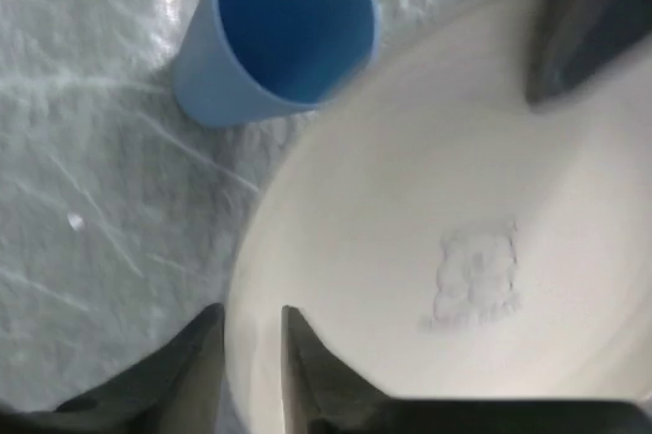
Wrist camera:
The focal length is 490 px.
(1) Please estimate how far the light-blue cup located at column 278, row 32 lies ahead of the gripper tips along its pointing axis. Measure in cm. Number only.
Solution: 21.0
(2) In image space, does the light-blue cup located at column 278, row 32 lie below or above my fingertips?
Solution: above
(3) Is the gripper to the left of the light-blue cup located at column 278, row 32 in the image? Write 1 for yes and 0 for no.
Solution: 1
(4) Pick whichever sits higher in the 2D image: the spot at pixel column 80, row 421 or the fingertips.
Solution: the fingertips
